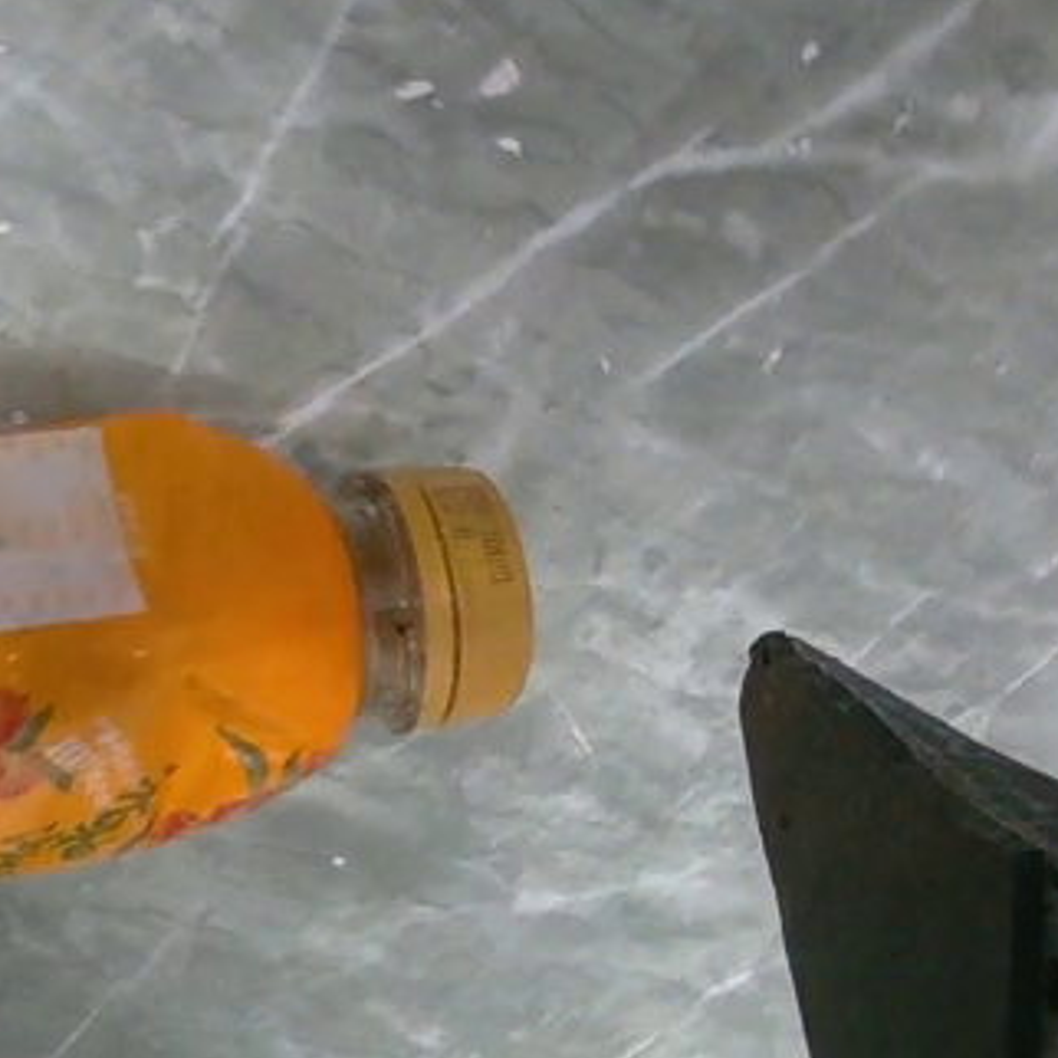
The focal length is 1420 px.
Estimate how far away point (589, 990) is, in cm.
29.5
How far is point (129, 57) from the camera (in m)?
0.203
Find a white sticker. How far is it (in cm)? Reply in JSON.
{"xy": [18, 504], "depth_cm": 18.5}
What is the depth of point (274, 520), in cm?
19.7
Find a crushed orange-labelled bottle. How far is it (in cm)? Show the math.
Location: (172, 609)
Endpoints: (69, 430), (129, 849)
Span in pixels = sqrt((129 - 69)**2 + (849 - 430)**2) = 423 px
Real span ~ 5.8 cm
Distance from the camera = focal length * real span / span in pixels = 1420 * 5.8 / 423 = 19.5 cm
